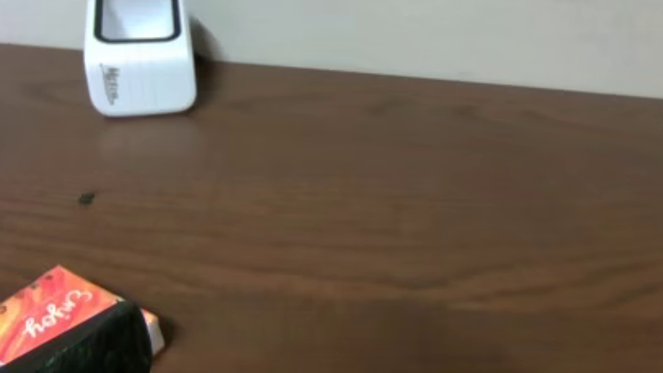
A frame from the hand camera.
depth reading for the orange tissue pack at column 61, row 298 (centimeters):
26.2
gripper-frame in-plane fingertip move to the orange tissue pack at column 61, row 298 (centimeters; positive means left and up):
17.1, -10.6
